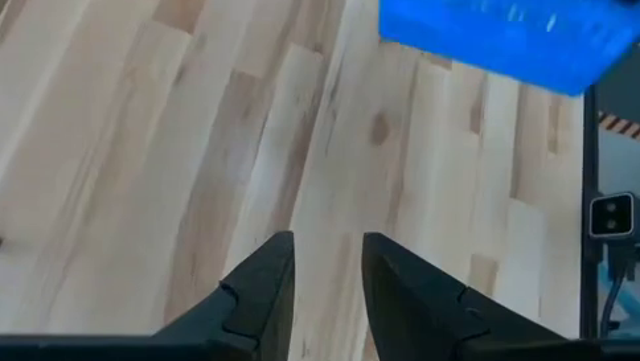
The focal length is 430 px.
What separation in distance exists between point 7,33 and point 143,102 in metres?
0.120

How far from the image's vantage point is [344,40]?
1.464ft

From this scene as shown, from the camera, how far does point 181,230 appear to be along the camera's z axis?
34.3 centimetres

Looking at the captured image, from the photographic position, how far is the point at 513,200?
467 millimetres

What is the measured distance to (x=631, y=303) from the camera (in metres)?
0.468

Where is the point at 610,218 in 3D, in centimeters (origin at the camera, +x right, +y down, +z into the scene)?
(30.5, 4.0, 46.5)

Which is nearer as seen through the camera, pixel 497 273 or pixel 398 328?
pixel 398 328

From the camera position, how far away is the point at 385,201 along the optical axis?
0.413 metres

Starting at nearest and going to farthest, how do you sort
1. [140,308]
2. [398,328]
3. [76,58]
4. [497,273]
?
1. [398,328]
2. [140,308]
3. [76,58]
4. [497,273]

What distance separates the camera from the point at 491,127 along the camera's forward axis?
1.586 feet

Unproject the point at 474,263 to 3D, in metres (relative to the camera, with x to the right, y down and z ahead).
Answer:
(0.151, 0.082, 0.430)

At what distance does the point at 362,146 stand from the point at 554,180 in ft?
0.777

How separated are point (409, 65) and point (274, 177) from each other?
7.95 inches

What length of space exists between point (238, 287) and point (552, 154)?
516 mm

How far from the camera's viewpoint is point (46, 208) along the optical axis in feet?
1.024

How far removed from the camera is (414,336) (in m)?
0.074

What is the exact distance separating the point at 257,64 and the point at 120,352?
1.291 feet

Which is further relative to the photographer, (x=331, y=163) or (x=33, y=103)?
(x=331, y=163)

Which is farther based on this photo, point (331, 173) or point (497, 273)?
point (497, 273)

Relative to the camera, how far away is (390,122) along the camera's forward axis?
0.439 metres

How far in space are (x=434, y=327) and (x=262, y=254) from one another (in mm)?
38

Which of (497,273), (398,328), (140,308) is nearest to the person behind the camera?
(398,328)

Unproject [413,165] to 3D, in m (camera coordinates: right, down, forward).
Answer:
(0.092, -0.015, 0.435)
